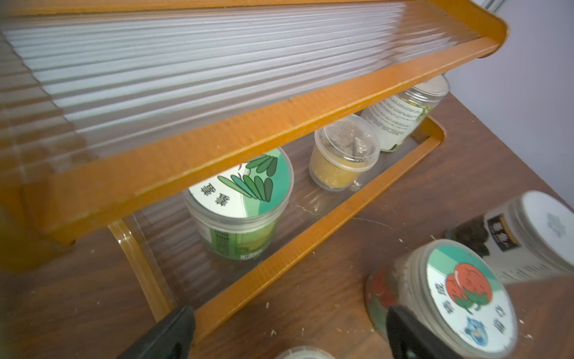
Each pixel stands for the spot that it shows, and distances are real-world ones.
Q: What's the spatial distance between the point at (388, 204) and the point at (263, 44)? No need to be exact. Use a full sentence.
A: The actual distance between the point at (388, 204) and the point at (263, 44) is close to 26 cm.
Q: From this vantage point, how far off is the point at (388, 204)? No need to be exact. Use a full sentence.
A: Measured from the camera, the point at (388, 204) is 30 cm away.
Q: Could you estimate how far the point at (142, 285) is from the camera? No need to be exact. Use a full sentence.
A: From the lens, the point at (142, 285) is about 16 cm away.
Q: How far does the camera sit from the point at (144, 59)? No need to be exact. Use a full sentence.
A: In camera coordinates, the point at (144, 59) has a depth of 10 cm.
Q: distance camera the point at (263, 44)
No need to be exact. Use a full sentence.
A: Seen from the camera, the point at (263, 44) lies at a depth of 13 cm.
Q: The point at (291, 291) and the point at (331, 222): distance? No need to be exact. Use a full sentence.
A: A straight line from the point at (291, 291) to the point at (331, 222) would be 8 cm long.
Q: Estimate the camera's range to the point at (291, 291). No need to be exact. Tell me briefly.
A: The point at (291, 291) sits 21 cm from the camera.
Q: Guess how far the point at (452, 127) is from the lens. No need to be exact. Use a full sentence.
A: In this image, the depth of the point at (452, 127) is roughly 45 cm.
